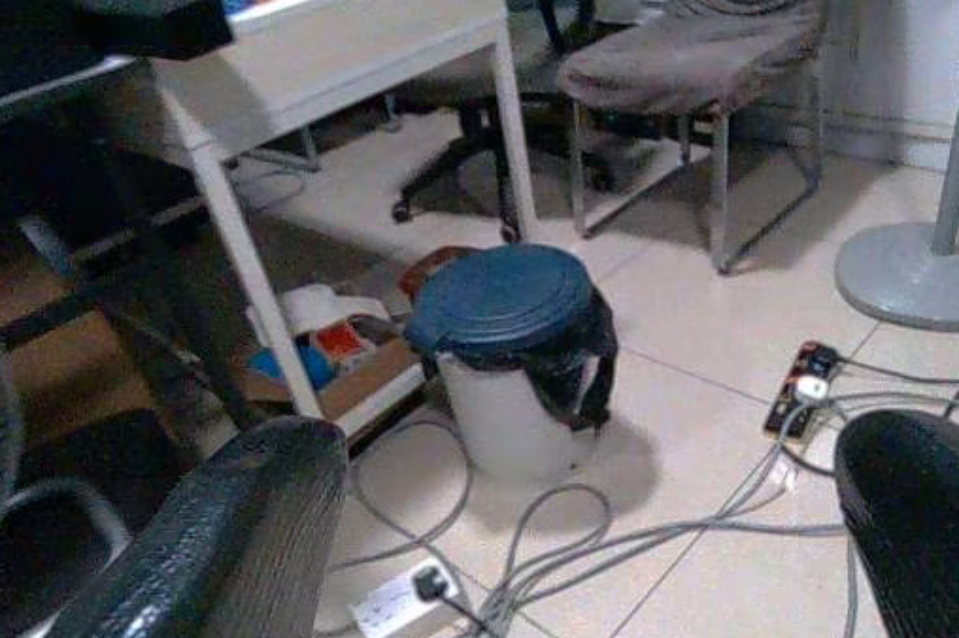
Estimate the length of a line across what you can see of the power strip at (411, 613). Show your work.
True size ≈ 8.5 cm
Opposite edges: (392, 581), (426, 637)
Size in pixels = sqrt((426 - 392)^2 + (637 - 581)^2) = 66 px
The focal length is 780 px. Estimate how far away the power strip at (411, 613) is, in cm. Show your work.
Distance from the camera = focal length * true size / size in pixels = 780 * 8.5 / 66 = 100.5 cm
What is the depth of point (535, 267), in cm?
106.3
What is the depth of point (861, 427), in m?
0.096
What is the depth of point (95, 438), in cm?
90.5
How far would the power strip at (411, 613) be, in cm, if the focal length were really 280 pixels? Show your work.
Distance from the camera = focal length * true size / size in pixels = 280 * 8.5 / 66 = 36.1 cm
